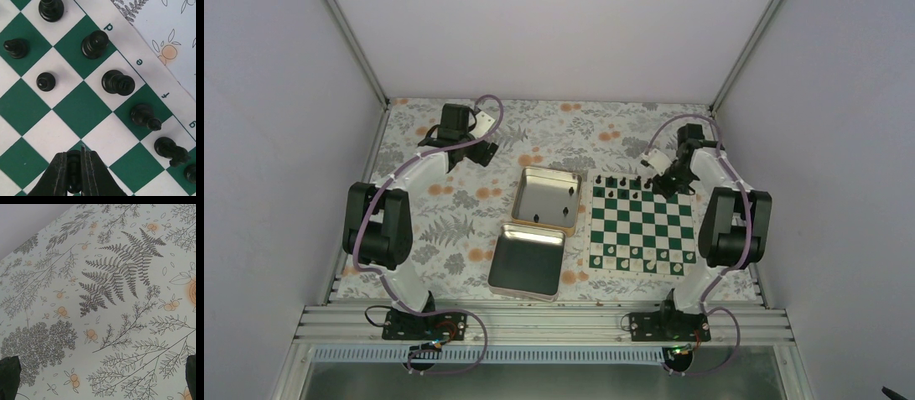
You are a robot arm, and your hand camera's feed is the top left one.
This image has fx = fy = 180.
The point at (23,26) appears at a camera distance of 13.3 centimetres.
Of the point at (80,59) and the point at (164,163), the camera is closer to the point at (80,59).
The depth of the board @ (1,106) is 14.1 centimetres.
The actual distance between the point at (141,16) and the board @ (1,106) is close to 13.7 centimetres.
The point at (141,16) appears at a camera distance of 14.6 centimetres.
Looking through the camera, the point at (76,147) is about 15.5 centimetres away.
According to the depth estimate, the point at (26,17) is 13.3 centimetres from the camera.
